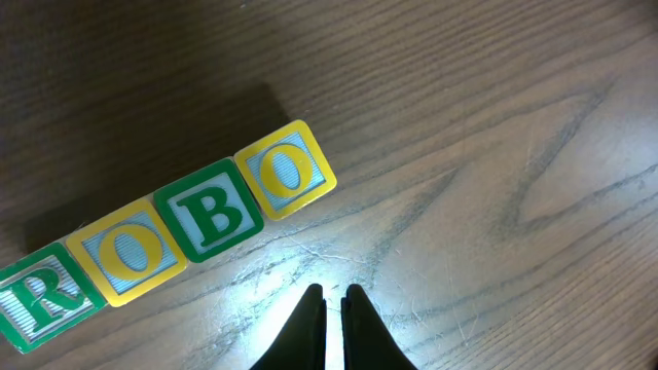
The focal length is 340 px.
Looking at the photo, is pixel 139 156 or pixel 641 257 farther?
pixel 641 257

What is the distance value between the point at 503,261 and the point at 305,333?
162 millimetres

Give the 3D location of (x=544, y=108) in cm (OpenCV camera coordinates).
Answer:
(12.0, -4.3, 18.6)

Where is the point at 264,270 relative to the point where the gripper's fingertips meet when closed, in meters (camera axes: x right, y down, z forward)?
(-0.030, 0.006, 0.062)

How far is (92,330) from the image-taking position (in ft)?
0.464

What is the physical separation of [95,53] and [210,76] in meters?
0.044

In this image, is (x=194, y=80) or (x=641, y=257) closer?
(x=194, y=80)

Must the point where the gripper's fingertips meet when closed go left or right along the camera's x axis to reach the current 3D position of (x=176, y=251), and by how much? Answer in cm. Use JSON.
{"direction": "left", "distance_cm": 5.4}

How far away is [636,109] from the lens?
0.203m

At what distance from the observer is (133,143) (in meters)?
0.138

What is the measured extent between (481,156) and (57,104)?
196mm

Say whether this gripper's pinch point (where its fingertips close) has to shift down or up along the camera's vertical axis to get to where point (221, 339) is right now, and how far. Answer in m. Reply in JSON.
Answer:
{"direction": "down", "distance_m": 0.039}

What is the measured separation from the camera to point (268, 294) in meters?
0.159

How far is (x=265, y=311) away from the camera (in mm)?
159

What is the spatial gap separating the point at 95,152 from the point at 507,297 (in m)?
0.222

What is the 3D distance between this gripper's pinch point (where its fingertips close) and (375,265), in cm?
8.0

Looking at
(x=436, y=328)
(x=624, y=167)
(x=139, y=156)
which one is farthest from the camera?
(x=624, y=167)

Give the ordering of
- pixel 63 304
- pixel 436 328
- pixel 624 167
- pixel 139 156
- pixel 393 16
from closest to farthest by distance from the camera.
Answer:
pixel 63 304, pixel 139 156, pixel 393 16, pixel 436 328, pixel 624 167

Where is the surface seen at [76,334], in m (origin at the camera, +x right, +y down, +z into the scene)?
(-0.108, 0.063, 0.140)

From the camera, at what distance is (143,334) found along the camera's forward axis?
147mm

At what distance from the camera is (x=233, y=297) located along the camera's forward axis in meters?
0.155

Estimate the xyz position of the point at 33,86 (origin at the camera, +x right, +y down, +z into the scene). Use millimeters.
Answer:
(-115, -38, 127)

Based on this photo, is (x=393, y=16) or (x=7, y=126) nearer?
(x=7, y=126)

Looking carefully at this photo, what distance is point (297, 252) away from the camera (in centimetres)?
16.0

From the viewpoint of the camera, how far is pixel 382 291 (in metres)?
0.173

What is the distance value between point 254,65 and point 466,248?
14.4 cm

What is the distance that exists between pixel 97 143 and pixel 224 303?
0.287ft
